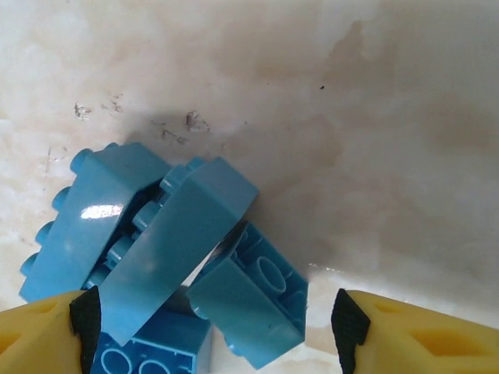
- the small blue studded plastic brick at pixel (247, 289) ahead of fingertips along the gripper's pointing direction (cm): 0.7
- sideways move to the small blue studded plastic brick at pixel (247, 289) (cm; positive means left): -0.9
